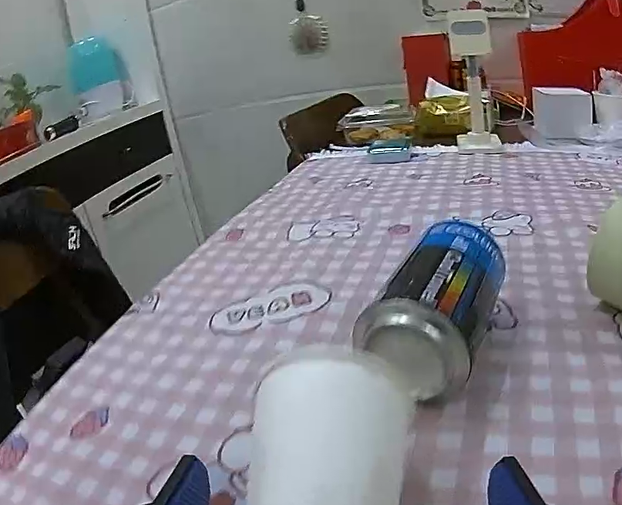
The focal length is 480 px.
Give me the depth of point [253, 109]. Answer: 140 cm.
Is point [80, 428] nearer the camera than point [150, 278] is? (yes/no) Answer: Yes.
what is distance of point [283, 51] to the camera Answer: 129 cm.
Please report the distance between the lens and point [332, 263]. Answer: 43 cm.
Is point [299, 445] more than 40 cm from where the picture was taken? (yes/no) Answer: No.
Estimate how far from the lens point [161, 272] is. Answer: 145 cm.
